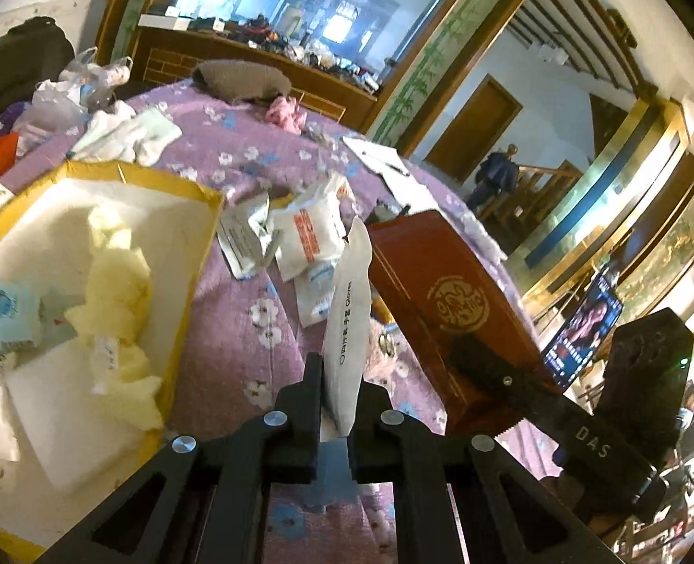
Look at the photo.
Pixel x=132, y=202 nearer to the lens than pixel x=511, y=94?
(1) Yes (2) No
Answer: 1
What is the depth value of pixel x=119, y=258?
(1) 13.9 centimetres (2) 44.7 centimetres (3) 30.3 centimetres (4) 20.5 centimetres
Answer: 1
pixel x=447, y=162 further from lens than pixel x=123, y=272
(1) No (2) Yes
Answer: 2
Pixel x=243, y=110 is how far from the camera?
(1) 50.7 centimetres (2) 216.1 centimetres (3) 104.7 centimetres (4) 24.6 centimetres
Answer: 1
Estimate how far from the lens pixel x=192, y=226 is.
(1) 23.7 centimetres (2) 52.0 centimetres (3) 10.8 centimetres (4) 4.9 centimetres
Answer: 1
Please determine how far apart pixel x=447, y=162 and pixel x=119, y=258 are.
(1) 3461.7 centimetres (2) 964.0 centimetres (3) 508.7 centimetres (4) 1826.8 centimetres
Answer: 3
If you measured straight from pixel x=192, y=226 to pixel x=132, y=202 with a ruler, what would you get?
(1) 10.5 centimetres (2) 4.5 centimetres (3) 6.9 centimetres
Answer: 3
